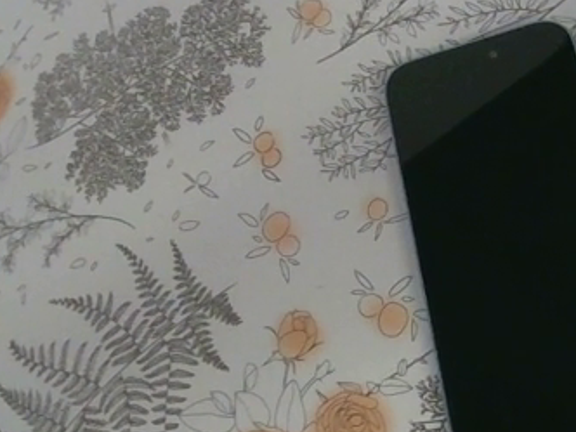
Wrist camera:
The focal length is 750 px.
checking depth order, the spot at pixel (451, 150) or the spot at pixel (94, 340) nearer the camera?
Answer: The spot at pixel (451, 150).
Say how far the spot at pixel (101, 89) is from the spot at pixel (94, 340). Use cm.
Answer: 11.9 centimetres.
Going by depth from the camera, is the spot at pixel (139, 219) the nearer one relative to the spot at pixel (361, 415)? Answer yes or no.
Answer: No.
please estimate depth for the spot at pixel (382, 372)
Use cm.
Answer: 27.8 centimetres.
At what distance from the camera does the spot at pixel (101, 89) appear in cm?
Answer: 35.8 centimetres.
